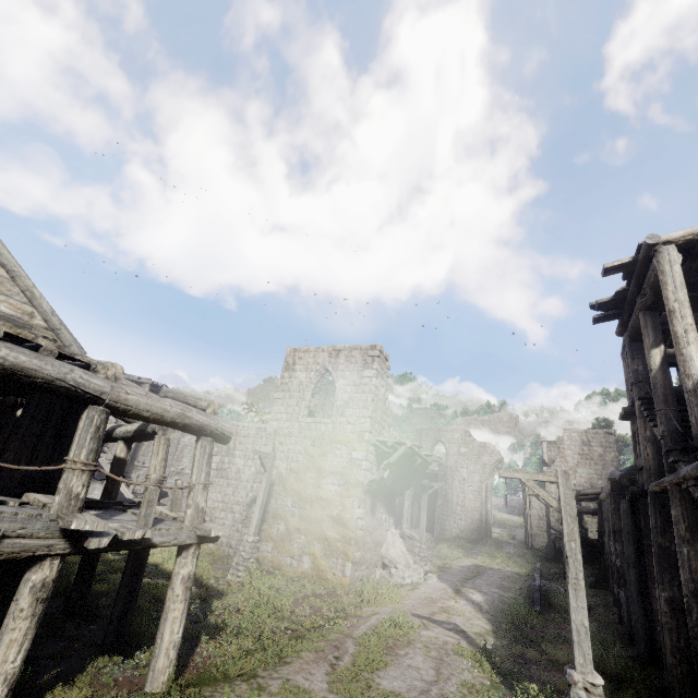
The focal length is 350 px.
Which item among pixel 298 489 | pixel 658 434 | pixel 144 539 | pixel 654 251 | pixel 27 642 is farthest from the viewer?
pixel 298 489

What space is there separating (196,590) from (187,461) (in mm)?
14563

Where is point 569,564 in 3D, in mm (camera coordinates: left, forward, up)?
(-4482, 7082, -4371)

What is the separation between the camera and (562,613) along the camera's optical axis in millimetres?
14266

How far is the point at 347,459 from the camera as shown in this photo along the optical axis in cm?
1680

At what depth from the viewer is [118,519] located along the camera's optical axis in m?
6.97

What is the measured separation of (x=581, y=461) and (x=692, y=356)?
31.1 m

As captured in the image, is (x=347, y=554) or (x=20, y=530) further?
(x=347, y=554)

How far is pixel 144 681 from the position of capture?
679 cm

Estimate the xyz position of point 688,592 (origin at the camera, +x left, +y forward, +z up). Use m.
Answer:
(-7.39, 7.59, -5.30)

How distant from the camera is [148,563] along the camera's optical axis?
51.7ft

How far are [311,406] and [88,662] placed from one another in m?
16.7

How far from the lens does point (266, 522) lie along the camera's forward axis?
55.5 feet

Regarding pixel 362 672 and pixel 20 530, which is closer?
pixel 20 530

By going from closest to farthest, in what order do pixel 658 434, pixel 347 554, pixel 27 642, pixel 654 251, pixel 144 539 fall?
pixel 27 642, pixel 144 539, pixel 654 251, pixel 658 434, pixel 347 554

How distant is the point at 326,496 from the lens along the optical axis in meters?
16.4

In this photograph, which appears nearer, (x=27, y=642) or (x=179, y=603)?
(x=27, y=642)

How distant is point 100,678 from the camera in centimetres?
659

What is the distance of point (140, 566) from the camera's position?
27.2 feet

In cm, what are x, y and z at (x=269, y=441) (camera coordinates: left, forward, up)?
(429, 1895, -500)

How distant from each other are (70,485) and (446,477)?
3339 cm

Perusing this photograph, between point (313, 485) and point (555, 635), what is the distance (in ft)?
34.7

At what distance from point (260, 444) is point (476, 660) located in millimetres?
14576
